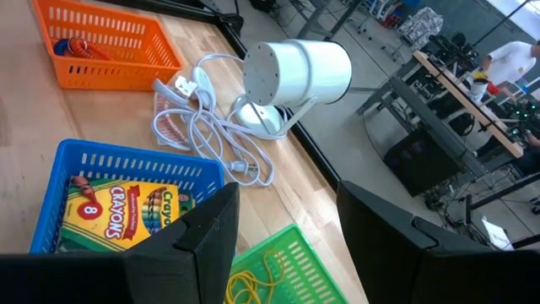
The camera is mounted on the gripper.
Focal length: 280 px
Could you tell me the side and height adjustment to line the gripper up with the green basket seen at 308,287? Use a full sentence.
The lateral and vertical move bringing the gripper in line with the green basket seen at 308,287 is 3.4 centimeters to the right and 20.5 centimeters down.
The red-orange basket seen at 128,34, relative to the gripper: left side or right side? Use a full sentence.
The red-orange basket seen at 128,34 lies to the gripper's left.
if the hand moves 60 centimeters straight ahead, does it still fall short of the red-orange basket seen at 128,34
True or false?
False
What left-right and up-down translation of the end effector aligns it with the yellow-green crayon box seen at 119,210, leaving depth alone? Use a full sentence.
Lining the jaws up with the yellow-green crayon box seen at 119,210 requires a translation of 14.6 centimeters to the left and 8.2 centimeters down.
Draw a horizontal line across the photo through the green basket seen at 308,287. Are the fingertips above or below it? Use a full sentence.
The fingertips appear above the green basket seen at 308,287 in the photo.
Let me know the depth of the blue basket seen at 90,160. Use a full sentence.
The distance from the camera to the blue basket seen at 90,160 is 25.4 centimeters.
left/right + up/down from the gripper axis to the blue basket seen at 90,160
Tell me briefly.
Move 17.7 centimeters to the left and 4.1 centimeters down.
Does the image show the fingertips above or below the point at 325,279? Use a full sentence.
In the image, the fingertips are above the point at 325,279.
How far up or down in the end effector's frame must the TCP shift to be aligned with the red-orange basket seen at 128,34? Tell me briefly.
It's 7.5 centimeters up.
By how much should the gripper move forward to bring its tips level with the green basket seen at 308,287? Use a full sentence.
Only counting the approach direction, the green basket seen at 308,287 is forward of the fingertip plane by 14.7 centimeters.
